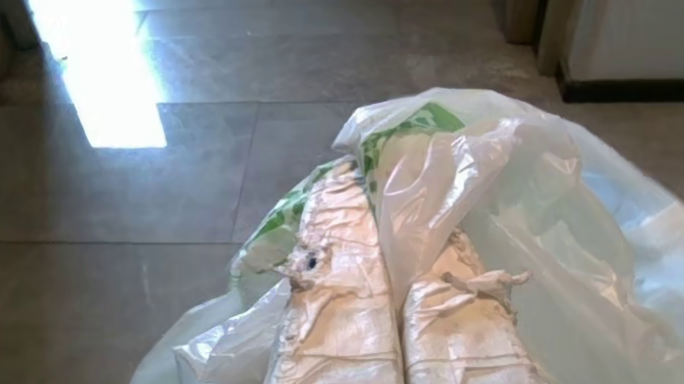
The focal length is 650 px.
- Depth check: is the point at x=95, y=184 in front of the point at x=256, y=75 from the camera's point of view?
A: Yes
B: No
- A
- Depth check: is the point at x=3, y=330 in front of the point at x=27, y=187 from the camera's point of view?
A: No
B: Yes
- B
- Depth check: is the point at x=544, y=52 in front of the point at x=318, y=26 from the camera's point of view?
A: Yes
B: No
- A
